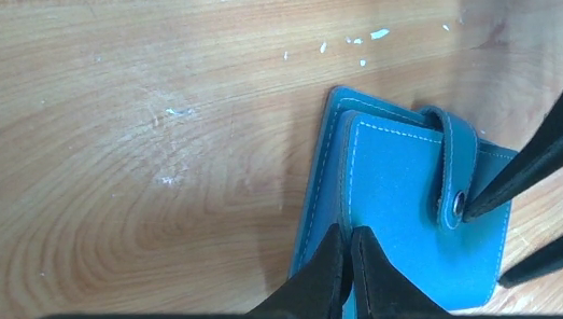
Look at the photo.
Operator: Tell me if pixel (113, 175) is beyond 5 centimetres from the camera. True or false?
Robot: true
Operator: Tell me if pixel (268, 146) is beyond 30 centimetres from the camera. True or false?
Robot: false
Operator: Tell me if pixel (115, 209) is beyond 8 centimetres from the camera. True or false?
Robot: true
Operator: Tell me if pixel (111, 303) is beyond 7 centimetres from the camera. True or false?
Robot: true
